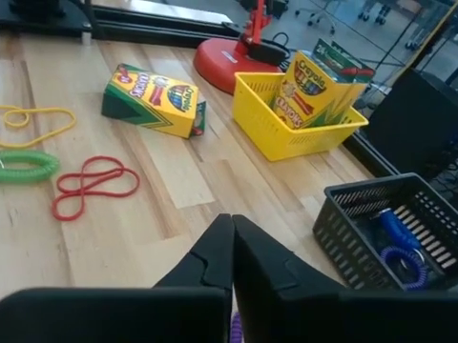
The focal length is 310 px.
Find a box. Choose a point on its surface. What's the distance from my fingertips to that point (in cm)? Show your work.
Where the fingertips would meet: pixel (236, 226), depth: about 10.9 cm
Box: pixel (150, 100), depth: about 32.7 cm
Forward = object depth - fingertip depth = 32.7 - 10.9 = 21.8 cm
Right of the fingertips: about -7.0 cm
Down from the fingertips: about -9.7 cm
Straight-line distance = sqrt(forward^2 + right^2 + down^2) = sqrt(21.8^2 + (-7.0)^2 + (-9.7)^2) = 24.9 cm
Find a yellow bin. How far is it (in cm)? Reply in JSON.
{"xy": [281, 142], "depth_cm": 33.8}
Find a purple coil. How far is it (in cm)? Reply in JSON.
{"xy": [392, 252], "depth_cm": 30.5}
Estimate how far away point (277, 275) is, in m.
0.064
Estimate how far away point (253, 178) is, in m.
0.335
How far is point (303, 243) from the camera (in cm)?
29.2
